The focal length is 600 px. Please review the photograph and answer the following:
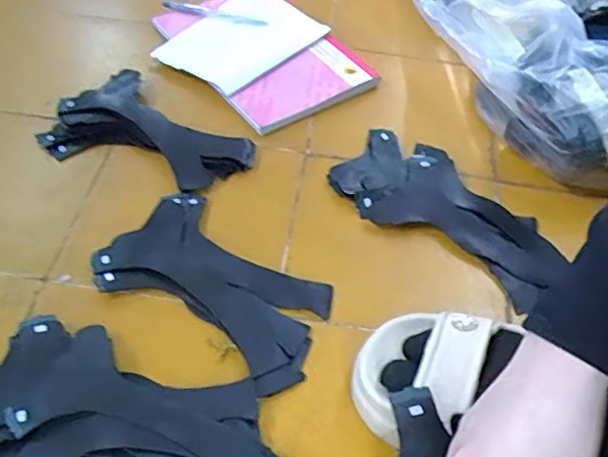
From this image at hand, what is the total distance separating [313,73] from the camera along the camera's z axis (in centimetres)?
68.4

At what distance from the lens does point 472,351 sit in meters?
0.42

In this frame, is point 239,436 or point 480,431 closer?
point 480,431

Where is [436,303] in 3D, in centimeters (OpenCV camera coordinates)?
(11.8, 6.7, 53.3)

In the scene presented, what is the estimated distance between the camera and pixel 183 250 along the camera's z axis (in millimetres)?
536

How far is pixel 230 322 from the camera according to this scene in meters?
0.50

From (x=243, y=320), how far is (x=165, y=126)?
0.24 meters

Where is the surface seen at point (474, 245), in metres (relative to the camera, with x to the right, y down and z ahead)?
(0.160, 0.016, 0.561)

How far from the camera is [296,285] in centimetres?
52.5

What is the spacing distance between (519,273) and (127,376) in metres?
0.35

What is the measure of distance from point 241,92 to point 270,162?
9.9 centimetres

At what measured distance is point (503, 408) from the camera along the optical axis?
32.8 cm

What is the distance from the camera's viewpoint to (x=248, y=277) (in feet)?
1.72

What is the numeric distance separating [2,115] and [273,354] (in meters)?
0.41

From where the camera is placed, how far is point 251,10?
0.79m

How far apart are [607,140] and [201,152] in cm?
38.7

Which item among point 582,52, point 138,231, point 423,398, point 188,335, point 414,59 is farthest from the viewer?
point 414,59

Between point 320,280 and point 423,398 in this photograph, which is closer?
point 423,398

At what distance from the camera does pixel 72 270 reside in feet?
1.73

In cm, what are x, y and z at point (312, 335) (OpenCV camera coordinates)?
(0.7, 8.8, 49.6)

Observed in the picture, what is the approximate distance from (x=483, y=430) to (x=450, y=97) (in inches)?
18.70

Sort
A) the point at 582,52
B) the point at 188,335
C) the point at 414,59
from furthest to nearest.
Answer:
the point at 414,59 > the point at 582,52 > the point at 188,335

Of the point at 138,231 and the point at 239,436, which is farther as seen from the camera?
the point at 138,231
